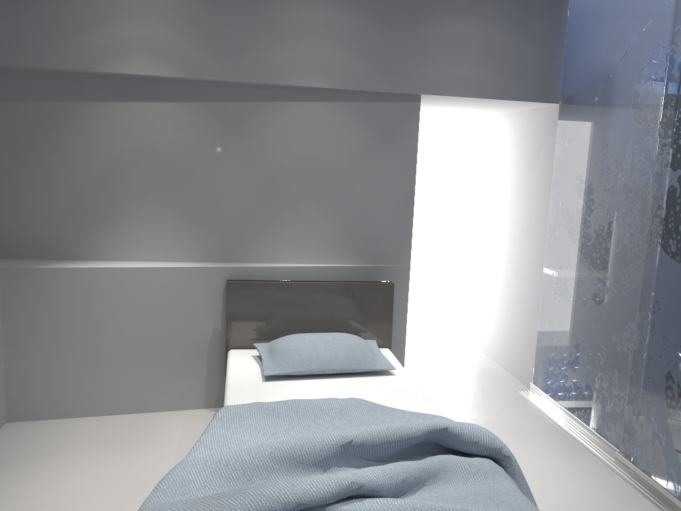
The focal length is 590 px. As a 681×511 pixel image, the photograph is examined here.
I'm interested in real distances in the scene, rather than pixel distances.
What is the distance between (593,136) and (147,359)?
2.97 m

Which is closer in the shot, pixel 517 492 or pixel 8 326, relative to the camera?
pixel 517 492

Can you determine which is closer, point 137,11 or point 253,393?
point 253,393

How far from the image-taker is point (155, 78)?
347cm

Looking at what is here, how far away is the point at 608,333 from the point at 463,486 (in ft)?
5.66

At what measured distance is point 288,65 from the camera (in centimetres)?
353

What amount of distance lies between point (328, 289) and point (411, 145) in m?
1.07

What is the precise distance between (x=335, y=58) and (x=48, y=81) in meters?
1.67

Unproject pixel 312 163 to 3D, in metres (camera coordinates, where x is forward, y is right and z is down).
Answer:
(3.70, -0.18, -0.58)

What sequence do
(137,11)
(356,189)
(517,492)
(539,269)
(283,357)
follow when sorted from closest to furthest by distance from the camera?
1. (517,492)
2. (283,357)
3. (137,11)
4. (356,189)
5. (539,269)

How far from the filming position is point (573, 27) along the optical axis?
12.2ft

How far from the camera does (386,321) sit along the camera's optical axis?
3700 mm

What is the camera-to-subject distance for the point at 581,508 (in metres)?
2.76

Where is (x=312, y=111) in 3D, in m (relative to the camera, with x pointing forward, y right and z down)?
(3.65, -0.17, -0.89)

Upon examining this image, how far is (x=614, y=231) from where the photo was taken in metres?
3.28

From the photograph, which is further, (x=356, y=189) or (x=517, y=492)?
(x=356, y=189)

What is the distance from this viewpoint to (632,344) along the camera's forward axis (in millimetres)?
3078

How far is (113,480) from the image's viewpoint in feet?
9.26

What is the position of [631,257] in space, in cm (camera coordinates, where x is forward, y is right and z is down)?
(314, 155, 1)

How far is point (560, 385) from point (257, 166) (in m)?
2.38

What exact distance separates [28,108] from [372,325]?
2.38 m

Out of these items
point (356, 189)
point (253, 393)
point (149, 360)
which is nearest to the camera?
point (253, 393)

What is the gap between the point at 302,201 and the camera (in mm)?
3727
